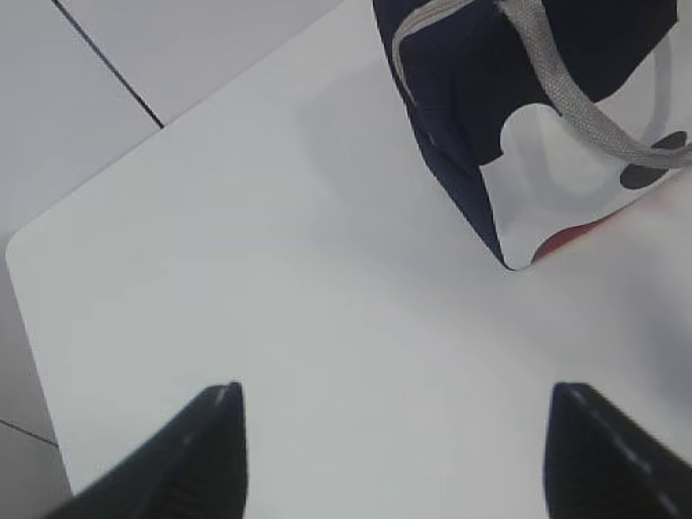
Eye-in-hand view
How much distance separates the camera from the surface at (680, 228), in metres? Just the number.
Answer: 0.50
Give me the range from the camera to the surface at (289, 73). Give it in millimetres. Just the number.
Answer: 780
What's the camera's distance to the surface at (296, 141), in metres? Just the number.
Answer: 0.71
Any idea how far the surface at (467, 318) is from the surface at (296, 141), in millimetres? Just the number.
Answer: 294
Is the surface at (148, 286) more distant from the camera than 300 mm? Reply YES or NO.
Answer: YES
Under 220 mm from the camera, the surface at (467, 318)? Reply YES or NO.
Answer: NO
